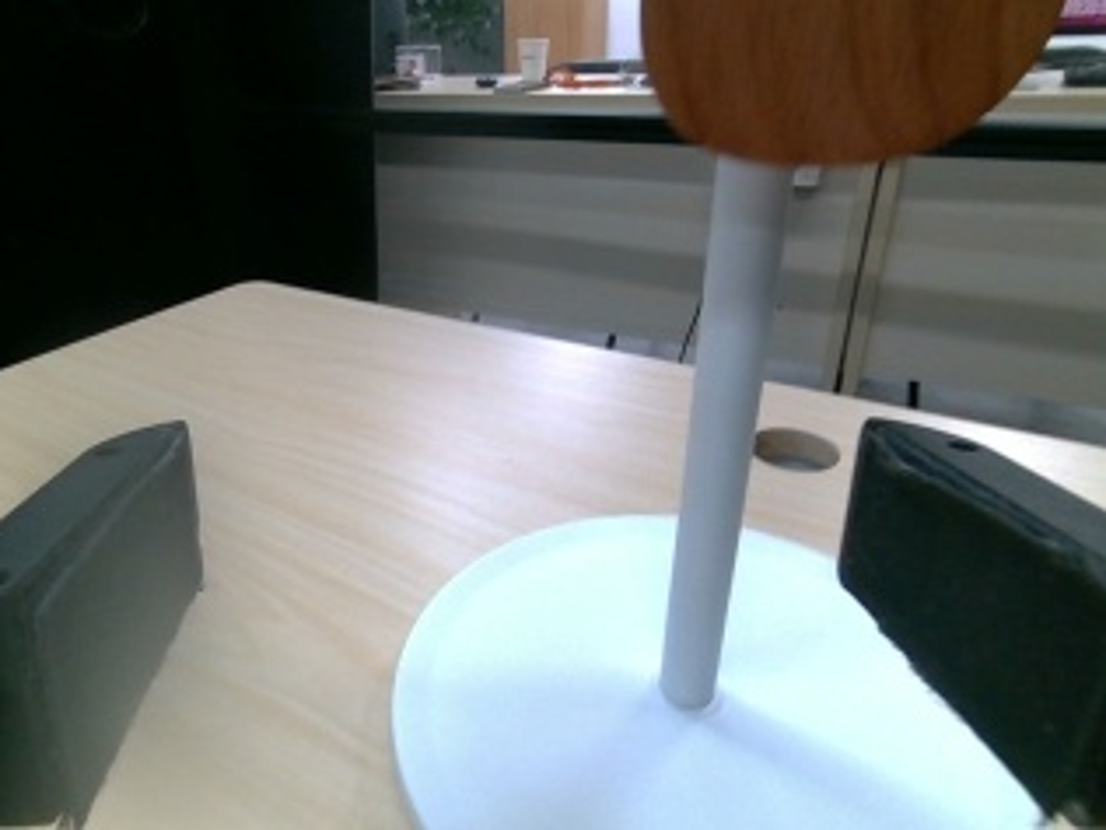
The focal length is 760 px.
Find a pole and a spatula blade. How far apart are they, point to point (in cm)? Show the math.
Pole: pixel (726, 425), depth ~ 21.4 cm
Spatula blade: pixel (845, 57), depth ~ 15.2 cm
Difference in the image plane ~ 7.5 cm
Depth difference = 21.4 - 15.2 = 6.2 cm
Distance = sqrt(difference in the image plane**2 + depth difference**2) = sqrt(7.5**2 + 6.2**2) = 9.7 cm
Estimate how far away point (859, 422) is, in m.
0.467
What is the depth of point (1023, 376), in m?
1.367
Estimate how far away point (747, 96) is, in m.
0.157
